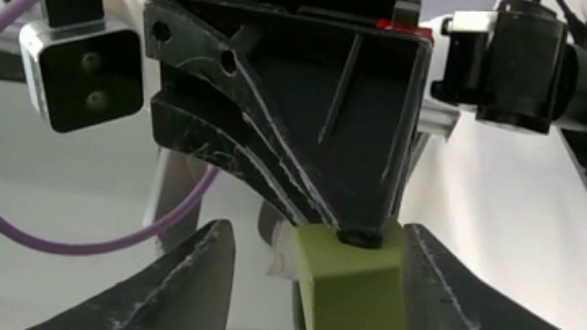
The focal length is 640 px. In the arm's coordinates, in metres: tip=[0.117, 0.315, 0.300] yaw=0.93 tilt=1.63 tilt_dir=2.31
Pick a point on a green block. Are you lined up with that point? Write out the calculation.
Green block: pixel (349, 285)
Going straight down, the gripper lands at: (374, 249)
Gap right in the picture ≈ -0.009 m
Gap up in the picture ≈ -0.005 m
Picture right, in the arm's axes = (cos(yaw), sin(yaw)) = (cos(0.93), sin(0.93)) = (0.598, 0.802)
Picture up, in the arm's axes = (-sin(yaw), cos(yaw)) = (-0.802, 0.598)
Move = gap right × picture right + gap up × picture up = -0.009 × (0.598, 0.802) + (-0.005) × (-0.802, 0.598) = (-0.001, -0.010) m
New position = tip + move = (0.117, 0.315) + (-0.001, -0.010) = (0.116, 0.305) m
Distance to move = √((-0.001)² + (-0.010)²) = 0.010 m
Lined up (within 0.02 m)? 0.010 < 0.02, so yes
